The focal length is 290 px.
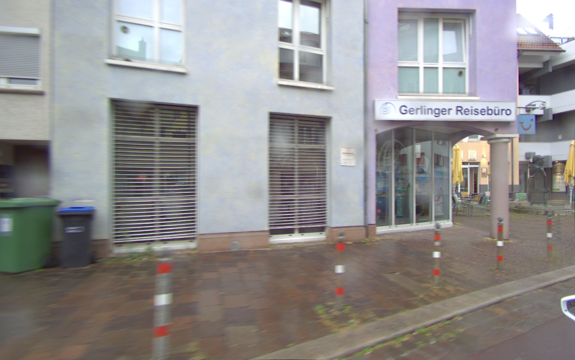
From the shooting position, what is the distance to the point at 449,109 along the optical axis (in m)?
7.42

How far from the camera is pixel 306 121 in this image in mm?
8281

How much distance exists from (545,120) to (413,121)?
81.9ft

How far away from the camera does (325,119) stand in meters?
7.13

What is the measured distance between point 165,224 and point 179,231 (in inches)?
26.3

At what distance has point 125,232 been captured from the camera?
5.59 metres

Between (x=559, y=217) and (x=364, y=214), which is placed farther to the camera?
(x=559, y=217)

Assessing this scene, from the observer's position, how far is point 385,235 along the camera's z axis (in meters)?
7.43

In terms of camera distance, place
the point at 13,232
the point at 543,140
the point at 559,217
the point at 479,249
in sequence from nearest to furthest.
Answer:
1. the point at 13,232
2. the point at 479,249
3. the point at 559,217
4. the point at 543,140

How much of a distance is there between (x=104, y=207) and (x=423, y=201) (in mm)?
10106

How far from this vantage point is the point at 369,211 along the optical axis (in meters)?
7.46

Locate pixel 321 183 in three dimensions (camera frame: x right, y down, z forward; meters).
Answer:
(0.76, 0.04, 7.09)

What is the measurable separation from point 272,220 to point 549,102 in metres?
27.0

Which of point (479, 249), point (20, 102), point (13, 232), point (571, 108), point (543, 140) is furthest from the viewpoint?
point (543, 140)

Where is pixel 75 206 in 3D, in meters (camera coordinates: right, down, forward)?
(-3.46, 0.37, 4.77)

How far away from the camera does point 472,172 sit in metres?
23.2

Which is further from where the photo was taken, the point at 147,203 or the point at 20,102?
the point at 20,102

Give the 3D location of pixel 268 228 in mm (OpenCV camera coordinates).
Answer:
(-500, 1022, 6852)

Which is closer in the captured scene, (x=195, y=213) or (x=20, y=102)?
(x=195, y=213)

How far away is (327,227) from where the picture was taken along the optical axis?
7058 mm

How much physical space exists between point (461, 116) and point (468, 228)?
11.3 ft

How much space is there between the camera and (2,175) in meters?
7.51

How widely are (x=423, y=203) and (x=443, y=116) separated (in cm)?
454
